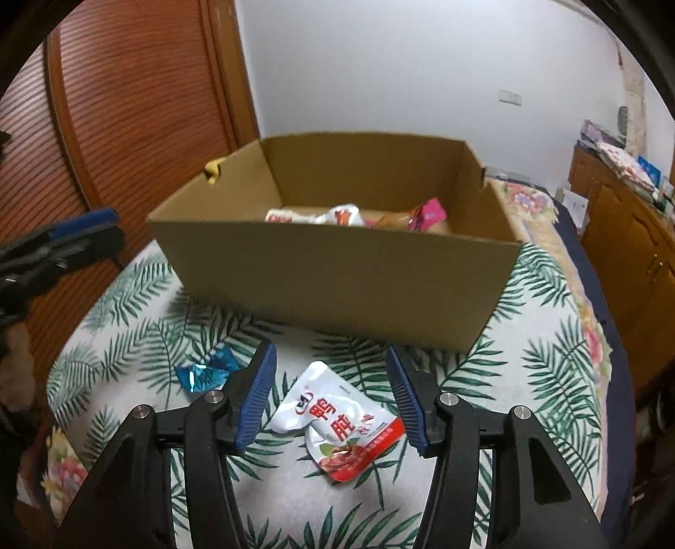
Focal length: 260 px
est. distance the white pouch at pixel (338,422) to the spot at (504,131): 201.6 cm.
the white pouch at pixel (338,422) depth value: 16.5 cm.
how much farther the spot at (260,88) is than the spot at (350,156): 129.9 cm.
depth at the spot at (430,123): 149.3 cm.
the spot at (504,131) z-depth: 129.5 cm.
the spot at (478,420) depth from viewpoint: 6.8 cm.
the spot at (382,87) range from camera: 141.1 cm.
